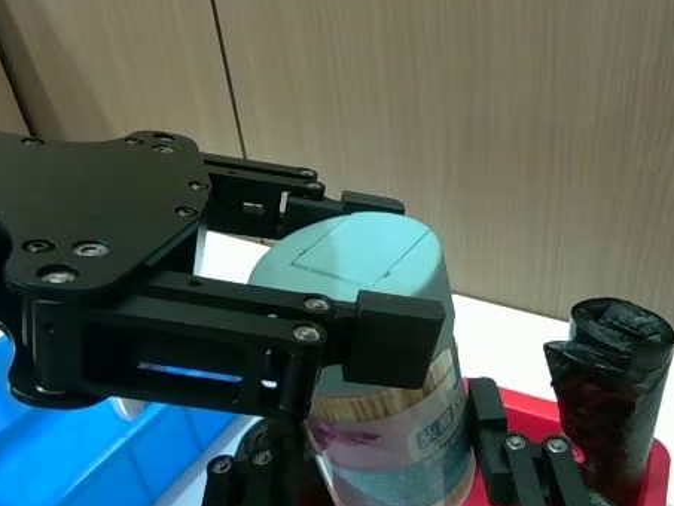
**Question:** What's the distance from my viewpoint to the spot at pixel <331, 462>? A rough figure will do.
**Answer:** about 15 cm

**Question:** Tell me how far into the scene the spot at pixel <640, 36> sits, measured from the camera. A rough figure will do.
**Answer:** about 37 cm

**Question:** Say which is nearer to the lens: the spot at pixel <582, 414> or the spot at pixel <247, 5>.
**Answer:** the spot at pixel <582, 414>

**Question:** The spot at pixel <151, 94>: more than 100 cm from the lens or not? Yes or no?
**Answer:** no

**Question:** Which object, the spot at pixel <286, 140> or the spot at pixel <515, 66>, has more distance to the camera?
**Answer:** the spot at pixel <286, 140>

**Question:** What distance separates the spot at pixel <331, 462> from the spot at pixel <286, 140>? A rough figure will do.
**Answer:** about 48 cm

